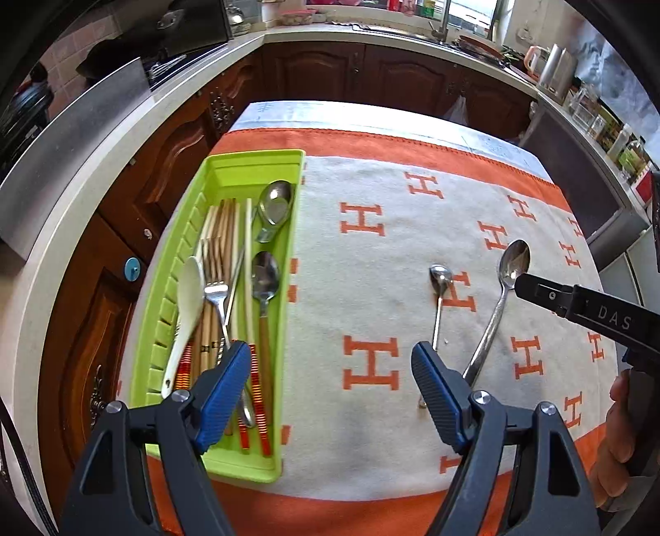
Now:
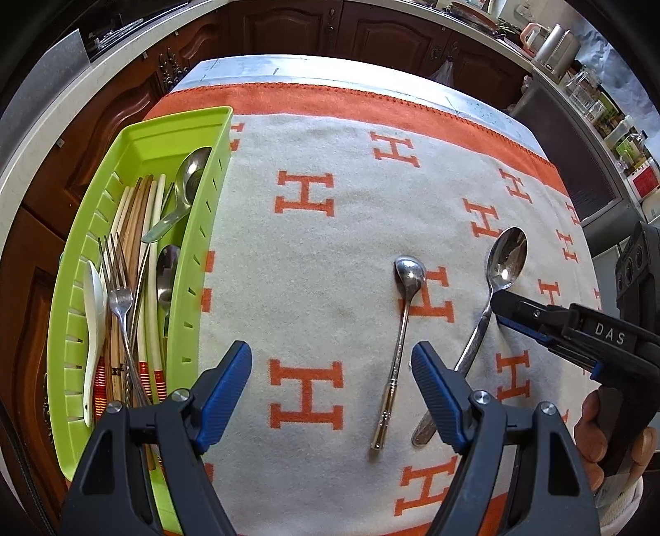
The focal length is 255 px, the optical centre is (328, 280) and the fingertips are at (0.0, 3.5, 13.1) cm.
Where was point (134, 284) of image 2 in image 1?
[228, 279]
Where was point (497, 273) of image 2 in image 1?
[507, 274]
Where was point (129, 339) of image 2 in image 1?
[226, 321]
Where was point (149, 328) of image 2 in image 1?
[246, 312]
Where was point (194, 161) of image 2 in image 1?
[273, 190]
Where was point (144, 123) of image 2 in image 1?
[224, 155]
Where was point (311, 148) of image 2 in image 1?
[362, 185]
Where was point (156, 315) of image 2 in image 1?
[252, 302]
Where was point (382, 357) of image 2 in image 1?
[425, 334]
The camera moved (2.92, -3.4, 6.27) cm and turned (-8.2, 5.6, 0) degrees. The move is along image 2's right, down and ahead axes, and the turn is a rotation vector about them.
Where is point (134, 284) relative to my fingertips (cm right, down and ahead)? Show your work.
Match in image 1: (228, 279)
Lens distortion: too large to triangulate
Depth by eye ~ 14.5 cm
Right of the camera ~ -14.1 cm
Down from the camera ~ 0.3 cm
Offset = (right, down, depth) - fingertips = (-14.1, 0.3, 14.5) - (0.0, 3.5, 13.1) = (-14.1, -3.2, 1.4) cm
Between the fingers? no
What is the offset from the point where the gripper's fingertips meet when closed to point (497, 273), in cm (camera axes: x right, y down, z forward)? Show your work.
Match in image 1: (507, 274)
Lens distortion: significant, but it mostly cancels in the depth
Without the rotation = (507, 274) rotated by (8.2, -5.6, 0) degrees = (474, 239)
Shift in y = 239 - 273 = -34 px
Pixels from centre = 239 - 280 = -41 px
Depth = (focal length * move down - pixels from centre * move ahead) / shift = (255 * (-3.4) - (-41) * 6.27) / (-34) = (-867 - (-257.07)) / (-34) = -609.93 / (-34) = 17.9 cm
Right of the camera ~ 14.2 cm
Down from the camera ~ -0.6 cm
Offset = (right, down, depth) - fingertips = (14.2, -0.6, 17.9) - (0.0, 3.5, 13.1) = (14.2, -4.1, 4.8) cm
Between the fingers? no
